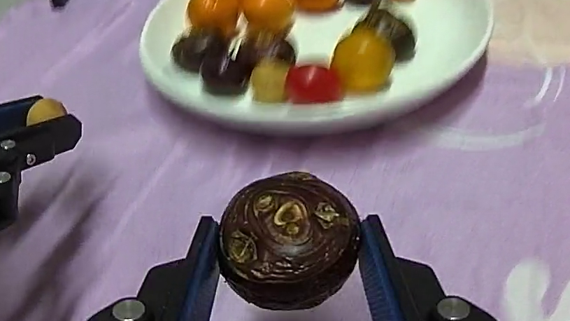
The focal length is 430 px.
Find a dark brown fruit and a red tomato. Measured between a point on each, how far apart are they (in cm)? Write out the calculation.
Dark brown fruit: at (289, 229), depth ≈ 10.8 cm
Red tomato: at (312, 83), depth ≈ 23.6 cm
Difference in the image plane ≈ 4.9 cm
Depth difference = 23.6 − 10.8 = 12.8 cm
Distance = √(difference in the image plane² + depth difference²) = √(4.9² + 12.8²) = 13.7 cm
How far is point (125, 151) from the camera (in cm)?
25.8
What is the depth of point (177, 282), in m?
0.090
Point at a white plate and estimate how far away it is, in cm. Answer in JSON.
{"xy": [452, 10], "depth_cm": 30.8}
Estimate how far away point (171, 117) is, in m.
0.277
